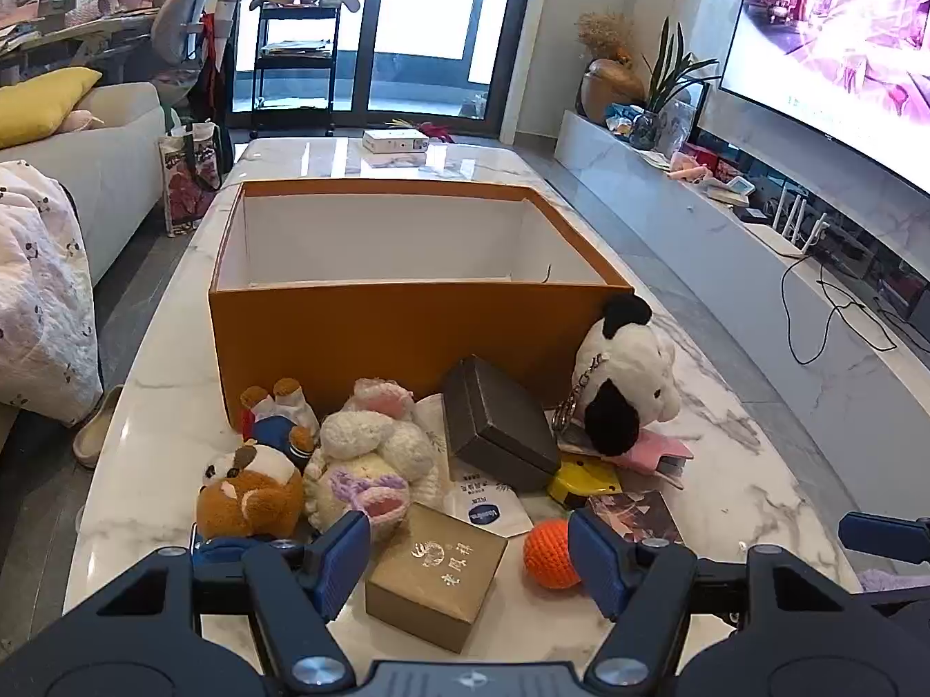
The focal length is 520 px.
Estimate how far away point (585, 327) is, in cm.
39.0
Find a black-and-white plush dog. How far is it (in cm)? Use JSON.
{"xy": [627, 372], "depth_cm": 35.2}
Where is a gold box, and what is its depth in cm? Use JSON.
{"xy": [434, 576], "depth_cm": 26.4}
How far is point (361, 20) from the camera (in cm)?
217.5
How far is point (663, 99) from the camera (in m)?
1.833
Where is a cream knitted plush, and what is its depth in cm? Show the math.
Location: (372, 447)
Endpoints: (304, 490), (428, 438)
Size in the image = √((428 − 304)² + (490 − 438)²) = 134 px
True size ≈ 8.1 cm
Depth = focal length × true size / size in the image = 520 × 8.1 / 134 = 31.4 cm
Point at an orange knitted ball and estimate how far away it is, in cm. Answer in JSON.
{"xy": [549, 551], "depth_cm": 29.7}
